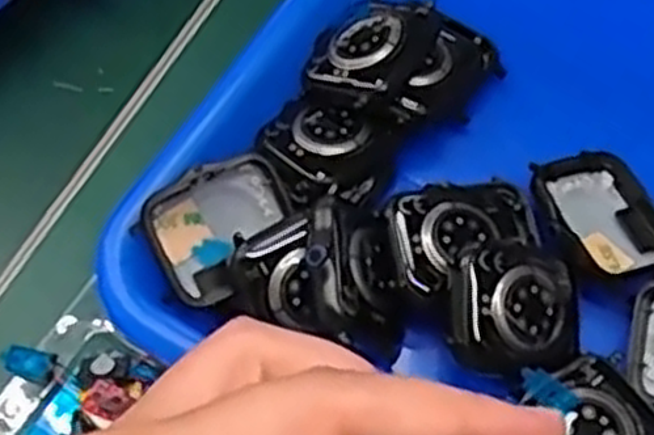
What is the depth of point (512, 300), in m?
0.261
